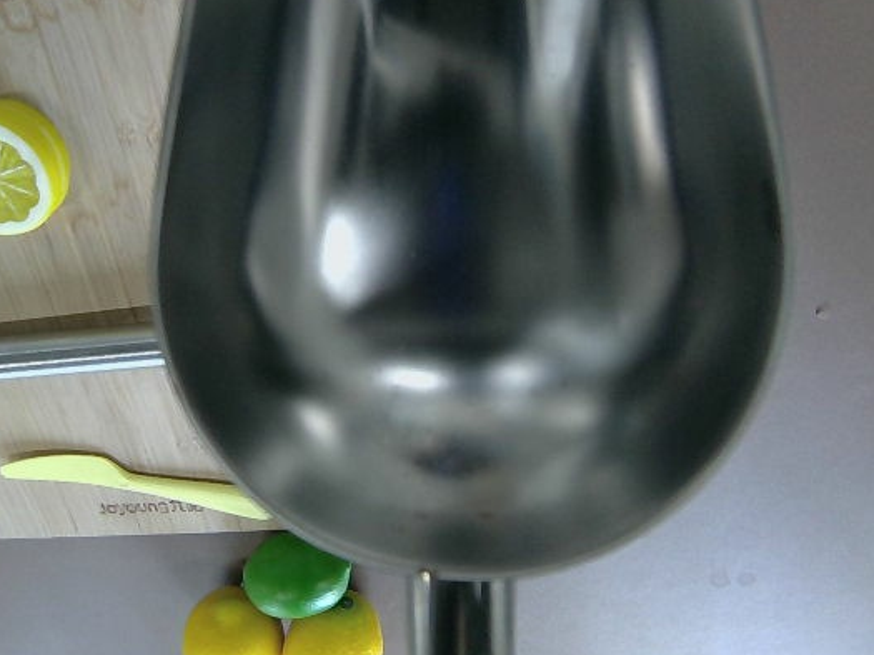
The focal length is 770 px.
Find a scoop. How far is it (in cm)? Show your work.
Location: (471, 250)
Edge pixels: (157, 295), (781, 295)
Span in pixels = 781 - 157 = 624 px
Real span ≈ 9.2 cm
Depth = focal length · real span / span in pixels = 770 · 9.2 / 624 = 11.4 cm
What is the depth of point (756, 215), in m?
0.113
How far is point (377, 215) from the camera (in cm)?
10.9
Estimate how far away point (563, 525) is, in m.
0.098
